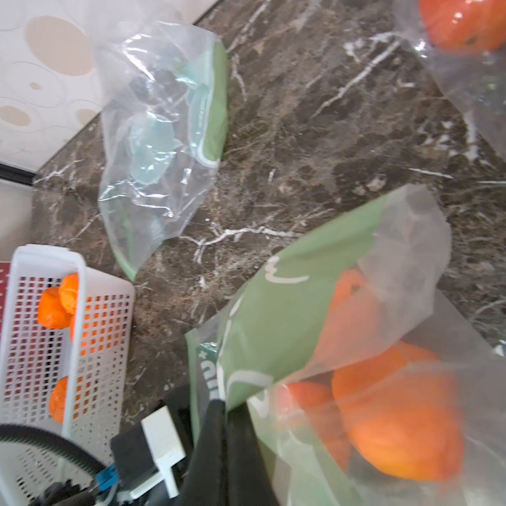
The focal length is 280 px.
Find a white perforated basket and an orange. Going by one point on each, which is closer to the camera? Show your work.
White perforated basket: at (39, 355), depth ≈ 51.8 cm
Orange: at (52, 317), depth ≈ 47.1 cm
Compare the depths: 47.1 < 51.8
Closer to the camera: orange
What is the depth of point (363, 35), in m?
0.275
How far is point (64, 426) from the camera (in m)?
0.332
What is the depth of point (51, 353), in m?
0.531
